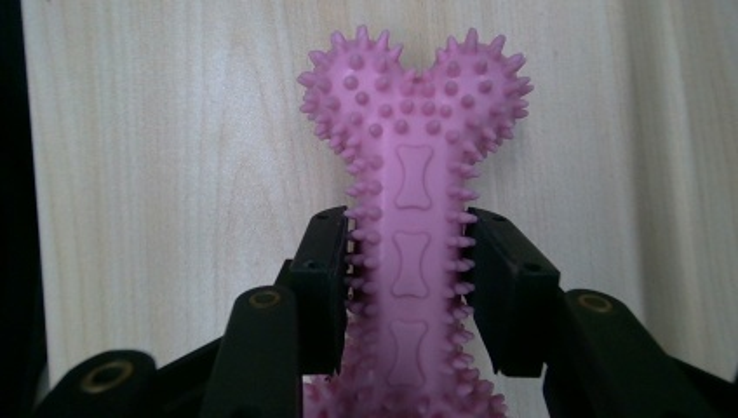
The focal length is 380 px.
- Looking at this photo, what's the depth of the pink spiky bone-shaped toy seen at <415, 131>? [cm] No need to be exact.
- ~7 cm
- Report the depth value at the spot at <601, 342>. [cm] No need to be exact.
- ~5 cm
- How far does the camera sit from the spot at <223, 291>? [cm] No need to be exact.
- ~12 cm
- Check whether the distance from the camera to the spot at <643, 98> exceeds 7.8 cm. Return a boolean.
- true
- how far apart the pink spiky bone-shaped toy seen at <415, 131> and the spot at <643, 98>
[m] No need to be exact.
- ~0.09 m
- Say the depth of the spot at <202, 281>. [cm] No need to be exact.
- ~12 cm
